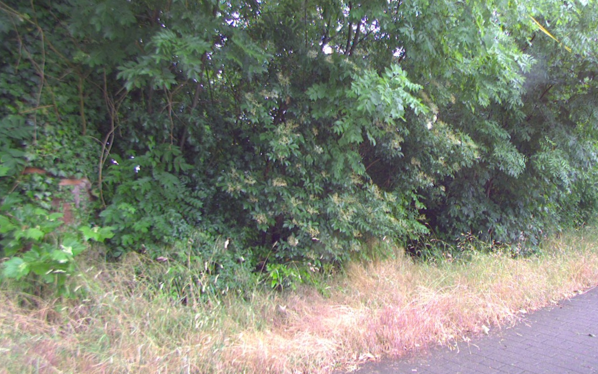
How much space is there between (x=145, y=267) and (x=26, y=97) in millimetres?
1709

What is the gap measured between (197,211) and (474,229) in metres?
5.47

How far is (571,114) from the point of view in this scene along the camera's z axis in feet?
24.1

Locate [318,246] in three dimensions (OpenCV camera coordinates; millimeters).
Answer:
(223, 627, 4990)

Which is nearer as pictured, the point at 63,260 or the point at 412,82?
the point at 412,82

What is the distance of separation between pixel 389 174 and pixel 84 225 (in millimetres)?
4066

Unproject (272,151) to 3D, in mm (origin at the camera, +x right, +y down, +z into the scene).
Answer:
(-222, -304, 4142)

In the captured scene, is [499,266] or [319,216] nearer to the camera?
[319,216]

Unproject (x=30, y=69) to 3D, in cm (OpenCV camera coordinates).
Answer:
(-224, -94, 408)

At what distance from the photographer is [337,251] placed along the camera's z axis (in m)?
5.10

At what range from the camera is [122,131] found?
4552 mm

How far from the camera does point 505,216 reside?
824 centimetres

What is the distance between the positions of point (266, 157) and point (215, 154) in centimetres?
54

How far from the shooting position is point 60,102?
415cm

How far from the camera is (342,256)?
5.51 m

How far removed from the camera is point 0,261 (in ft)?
11.9

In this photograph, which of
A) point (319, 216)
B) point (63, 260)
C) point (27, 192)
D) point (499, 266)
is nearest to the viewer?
point (63, 260)

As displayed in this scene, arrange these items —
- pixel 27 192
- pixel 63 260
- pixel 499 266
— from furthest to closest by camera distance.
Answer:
pixel 499 266, pixel 27 192, pixel 63 260

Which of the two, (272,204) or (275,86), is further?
(272,204)

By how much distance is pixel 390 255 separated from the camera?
6.21 meters

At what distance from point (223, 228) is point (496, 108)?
16.6 feet

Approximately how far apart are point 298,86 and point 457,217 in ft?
15.6

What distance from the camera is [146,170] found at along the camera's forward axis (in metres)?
4.60
